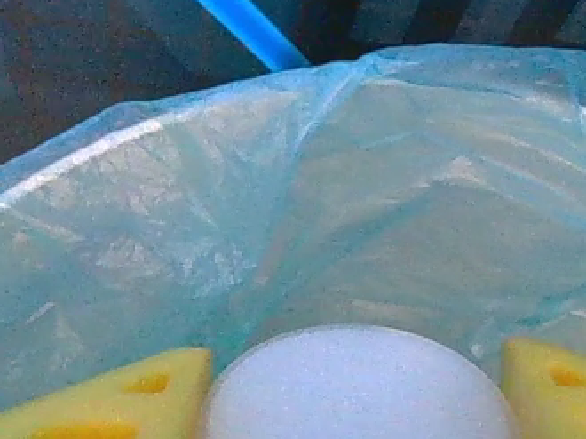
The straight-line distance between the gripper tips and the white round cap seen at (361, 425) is 16 mm.
